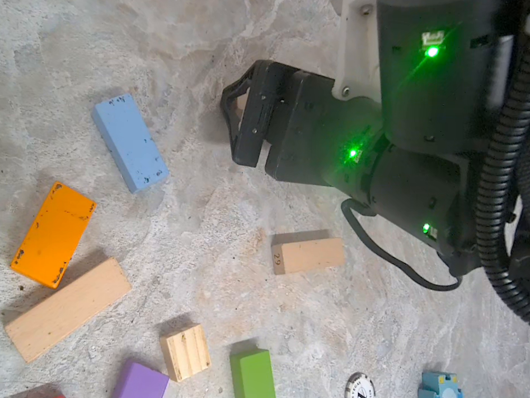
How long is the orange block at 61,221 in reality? 5.8 cm.
